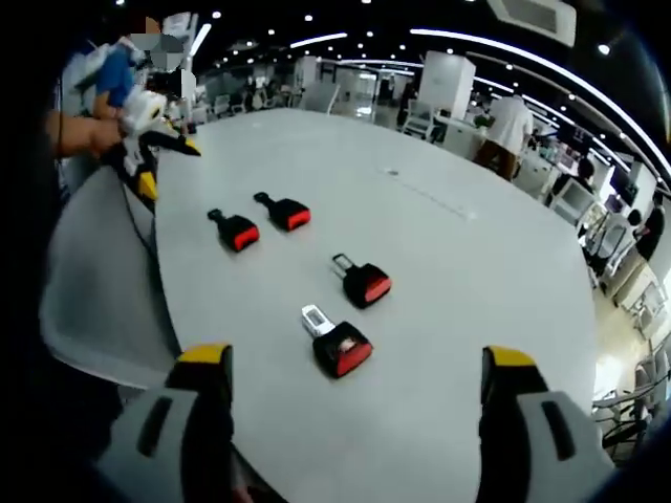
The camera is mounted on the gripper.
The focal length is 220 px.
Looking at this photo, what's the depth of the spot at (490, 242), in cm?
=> 42 cm
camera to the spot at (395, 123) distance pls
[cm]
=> 399 cm
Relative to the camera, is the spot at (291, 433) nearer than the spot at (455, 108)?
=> yes
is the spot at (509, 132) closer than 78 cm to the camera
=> no
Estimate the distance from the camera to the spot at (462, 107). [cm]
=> 278 cm
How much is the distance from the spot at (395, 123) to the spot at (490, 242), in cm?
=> 455 cm
